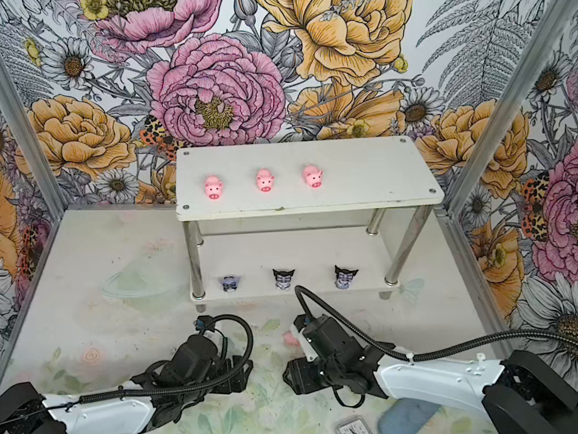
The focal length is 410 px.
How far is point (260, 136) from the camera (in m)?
1.089
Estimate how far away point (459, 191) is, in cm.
121.9
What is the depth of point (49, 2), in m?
0.837
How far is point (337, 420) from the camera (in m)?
0.851
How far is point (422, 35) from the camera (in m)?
0.901
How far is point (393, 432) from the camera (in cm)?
80.9
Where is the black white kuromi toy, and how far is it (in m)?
(283, 278), 0.938 m
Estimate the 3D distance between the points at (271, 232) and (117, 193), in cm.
48.1
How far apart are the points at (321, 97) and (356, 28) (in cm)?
16.6
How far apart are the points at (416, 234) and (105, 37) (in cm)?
77.9
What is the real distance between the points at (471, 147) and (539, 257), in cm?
35.3
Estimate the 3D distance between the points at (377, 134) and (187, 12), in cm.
56.0
